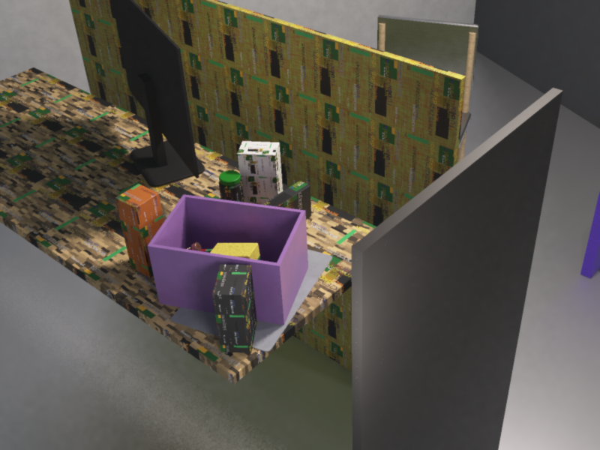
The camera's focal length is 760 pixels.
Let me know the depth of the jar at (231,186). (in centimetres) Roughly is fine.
196

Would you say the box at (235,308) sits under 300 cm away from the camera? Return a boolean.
true

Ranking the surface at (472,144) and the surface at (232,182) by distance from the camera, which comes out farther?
surface at (472,144)

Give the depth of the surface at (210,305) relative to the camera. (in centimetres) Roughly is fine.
171

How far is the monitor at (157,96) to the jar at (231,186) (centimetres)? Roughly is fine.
34

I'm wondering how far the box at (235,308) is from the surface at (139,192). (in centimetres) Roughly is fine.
40

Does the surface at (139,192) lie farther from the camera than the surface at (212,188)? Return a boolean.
false

